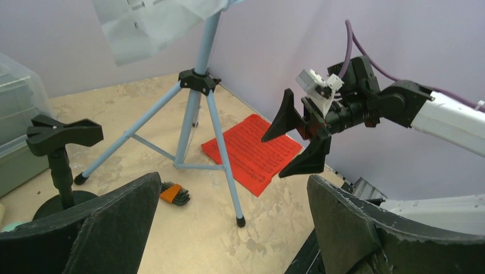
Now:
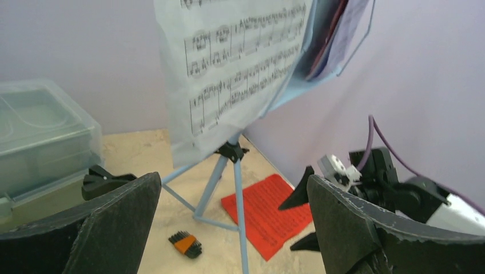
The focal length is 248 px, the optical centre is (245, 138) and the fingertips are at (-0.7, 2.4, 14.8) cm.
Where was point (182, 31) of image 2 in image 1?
out of view
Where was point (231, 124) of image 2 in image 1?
[187, 8]
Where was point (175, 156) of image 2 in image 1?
[113, 48]
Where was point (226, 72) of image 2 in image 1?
out of view
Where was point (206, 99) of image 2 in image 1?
out of view
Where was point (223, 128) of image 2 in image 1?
[176, 11]
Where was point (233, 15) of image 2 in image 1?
out of view
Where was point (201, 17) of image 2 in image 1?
out of view
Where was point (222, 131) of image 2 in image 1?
[175, 14]
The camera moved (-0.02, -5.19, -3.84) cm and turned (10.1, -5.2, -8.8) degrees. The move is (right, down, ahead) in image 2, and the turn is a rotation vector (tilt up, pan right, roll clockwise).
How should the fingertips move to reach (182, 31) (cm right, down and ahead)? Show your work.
Same point in image 1: out of view, so can't triangulate
Depth ≈ 13.8 cm
Right of the camera = (x - centre x) × depth / focal length = (182 - 245) × 13.8 / 248 = -3.5 cm
Down from the camera = (y - centre y) × depth / focal length = (31 - 138) × 13.8 / 248 = -6.0 cm
Offset = (right, down, depth) - fingertips = (-3.5, -6.0, 13.8) - (-0.7, 2.4, 14.8) = (-2.8, -8.4, -1.0) cm
Between the fingers? no
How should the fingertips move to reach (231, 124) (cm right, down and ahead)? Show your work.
Same point in image 1: (187, 8)
Lens distortion: small
Corrected for the turn = (187, 8) rotated by (-10.1, 5.2, 8.8) degrees = (229, 56)
Parallax in y = 56 - 124 = -68 px
Pixels from centre = 56 - 138 = -82 px
Depth = (focal length × move down - pixels from centre × move ahead) / parallax = (248 × (-5.19) - (-82) × (-3.84)) / (-68) = (-1287.12 - 314.88) / (-68) = -1602 / (-68) = 23.6 cm
Right of the camera = (x - centre x) × depth / focal length = (231 - 245) × 23.6 / 248 = -1.3 cm
Down from the camera = (y - centre y) × depth / focal length = (124 - 138) × 23.6 / 248 = -1.3 cm
Offset = (right, down, depth) - fingertips = (-1.3, -1.3, 23.6) - (-0.7, 2.4, 14.8) = (-0.6, -3.7, 8.8) cm
Between the fingers? no
